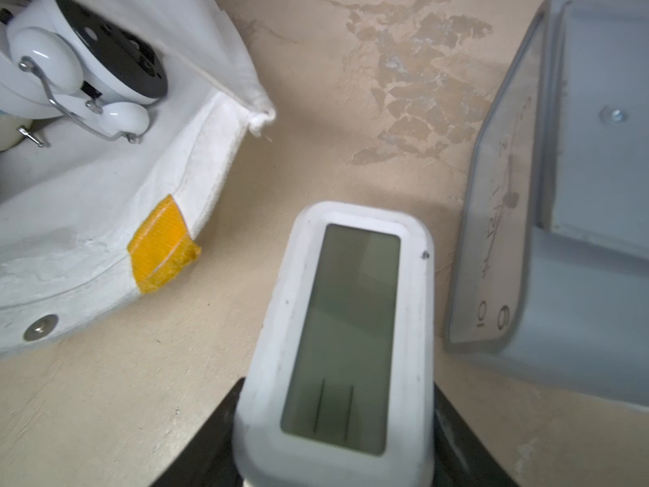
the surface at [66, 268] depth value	158mm.
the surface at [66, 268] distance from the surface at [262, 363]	153mm.
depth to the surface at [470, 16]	239mm.
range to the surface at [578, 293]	75mm.
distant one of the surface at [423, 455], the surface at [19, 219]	The surface at [19, 219].
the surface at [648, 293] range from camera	73mm.
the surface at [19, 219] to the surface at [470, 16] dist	390mm.
